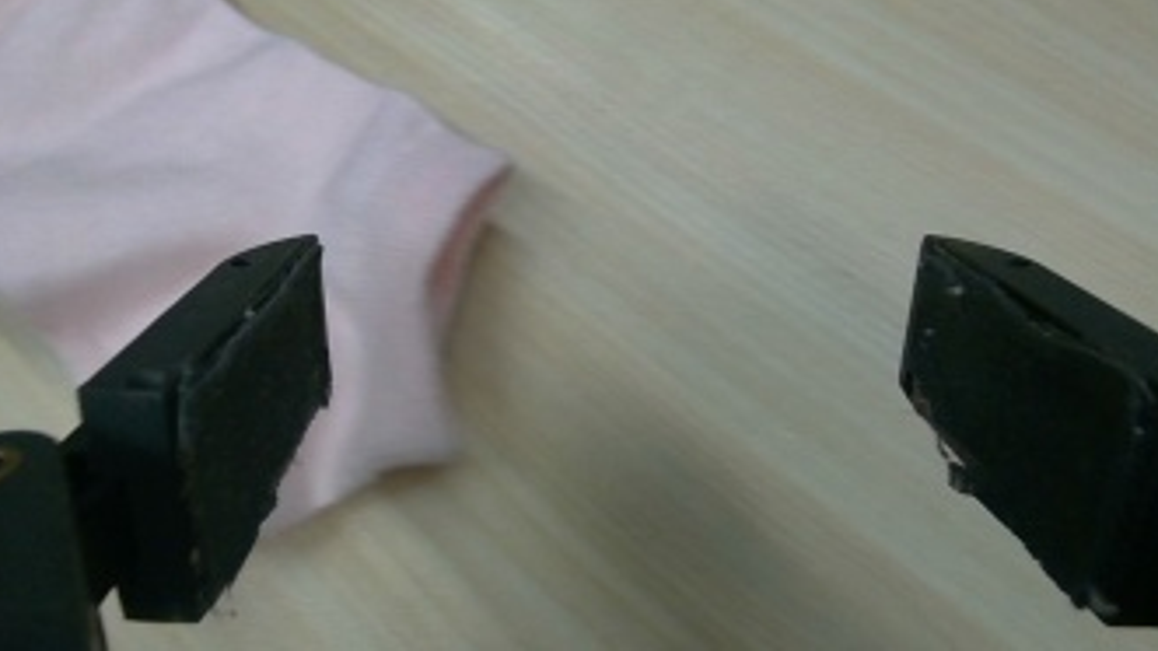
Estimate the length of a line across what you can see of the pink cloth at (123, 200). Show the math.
Actual size: about 8.3 cm
Opposite edges: (31, 321), (254, 29)
Size in pixels = sqrt((254 - 31)^2 + (321 - 29)^2) = 367 px
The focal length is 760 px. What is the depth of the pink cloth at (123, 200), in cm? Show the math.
Distance = focal length * actual size / size in pixels = 760 * 8.3 / 367 = 17.2 cm
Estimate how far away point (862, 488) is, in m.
0.14
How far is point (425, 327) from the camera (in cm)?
15.7
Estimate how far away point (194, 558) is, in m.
0.07
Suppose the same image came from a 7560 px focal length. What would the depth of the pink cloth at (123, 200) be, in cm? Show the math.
Distance = focal length * actual size / size in pixels = 7560 * 8.3 / 367 = 171.0 cm
